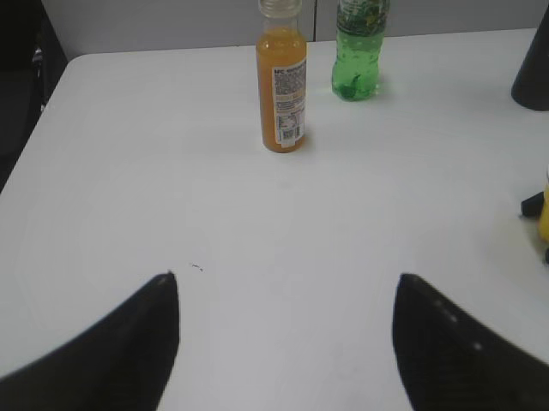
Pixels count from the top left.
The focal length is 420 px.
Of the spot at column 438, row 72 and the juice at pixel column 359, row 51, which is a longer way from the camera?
spot at column 438, row 72
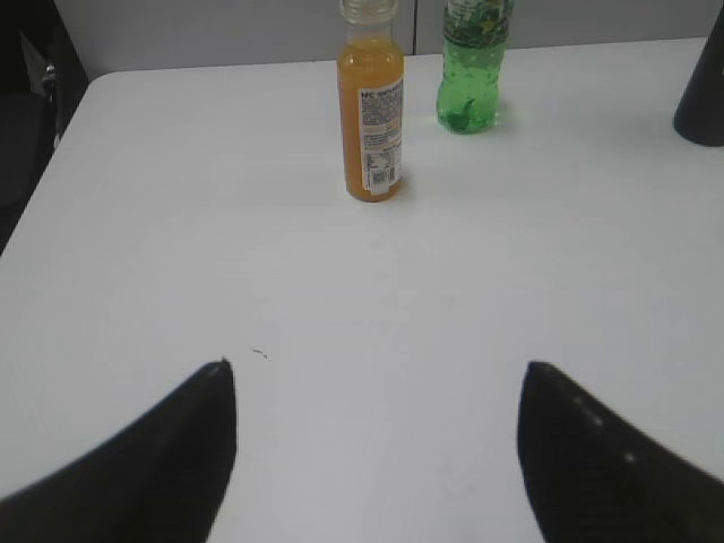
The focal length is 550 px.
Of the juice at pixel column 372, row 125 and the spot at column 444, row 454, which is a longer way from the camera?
juice at pixel column 372, row 125
